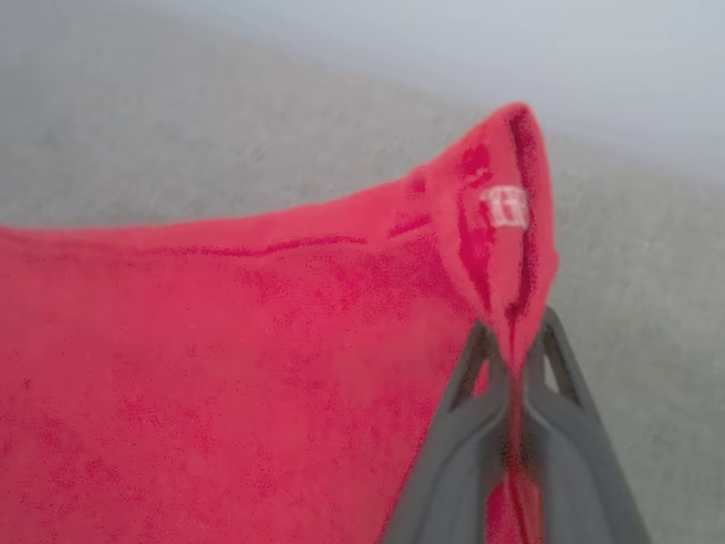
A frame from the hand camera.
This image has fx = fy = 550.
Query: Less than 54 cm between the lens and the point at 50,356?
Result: Yep.
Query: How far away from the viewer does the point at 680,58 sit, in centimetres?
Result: 28 cm.
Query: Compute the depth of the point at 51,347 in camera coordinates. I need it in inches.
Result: 9 in.
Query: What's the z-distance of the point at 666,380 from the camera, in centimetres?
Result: 19 cm.
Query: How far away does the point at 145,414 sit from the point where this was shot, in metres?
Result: 0.21 m.
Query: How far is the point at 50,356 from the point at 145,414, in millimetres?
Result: 44 mm.
